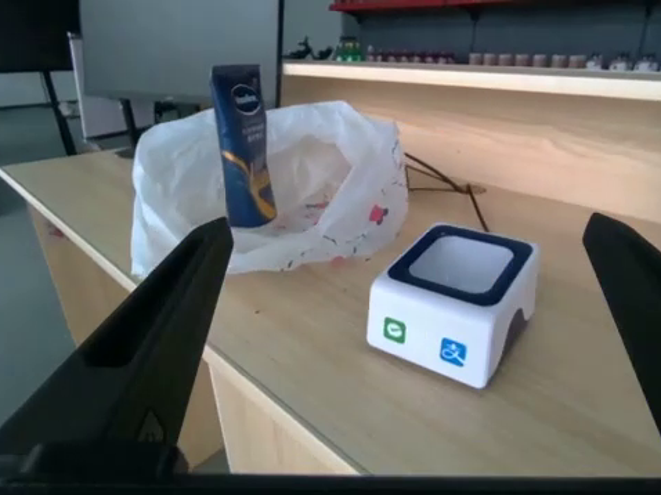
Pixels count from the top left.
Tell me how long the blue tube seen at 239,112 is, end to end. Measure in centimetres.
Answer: Roughly 17.2 centimetres
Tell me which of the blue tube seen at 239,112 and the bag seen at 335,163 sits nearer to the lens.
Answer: The blue tube
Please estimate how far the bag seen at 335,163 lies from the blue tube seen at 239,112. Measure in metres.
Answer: Roughly 0.208 metres
